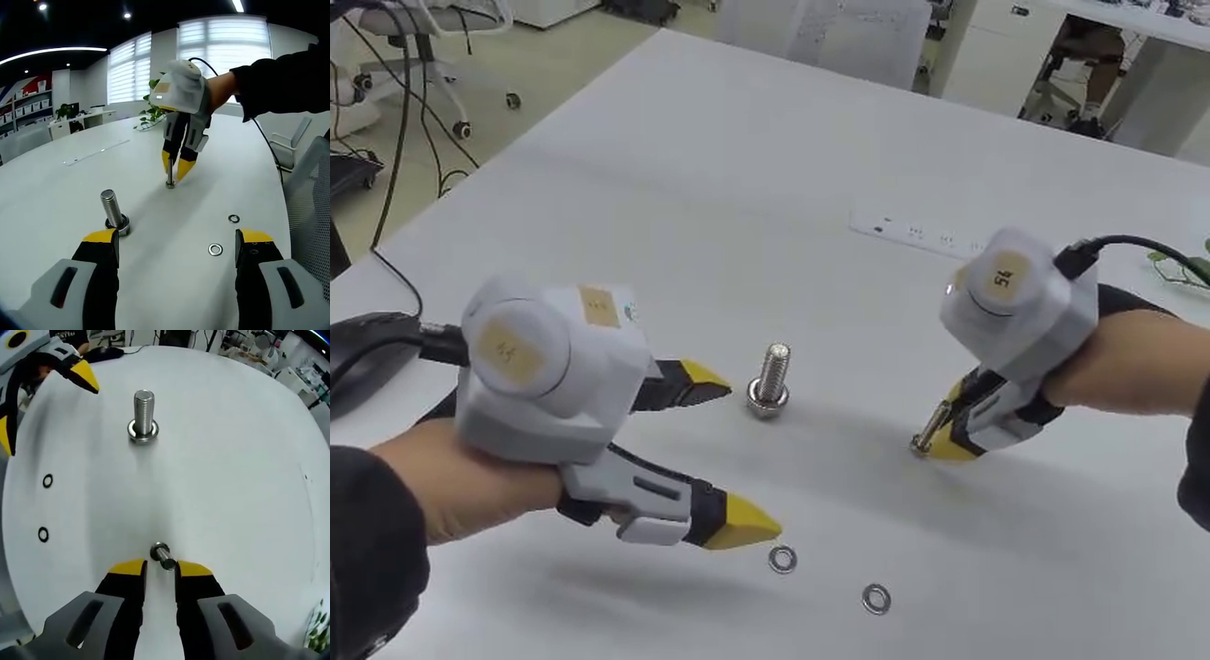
real distance the spot at [84, 407] to the spot at [136, 414] (centimeters): 12
true distance the spot at [51, 595] to the spot at [151, 383] (centimeters): 36
nearer item, the spot at [151, 383] vs the spot at [51, 595]: spot at [51, 595]
the spot at [157, 401] / the spot at [83, 579] distance (centimeters): 25
viewer distance to the spot at [84, 407] (centimeters): 17
the spot at [157, 401] z distance from camera (centimeters): 19
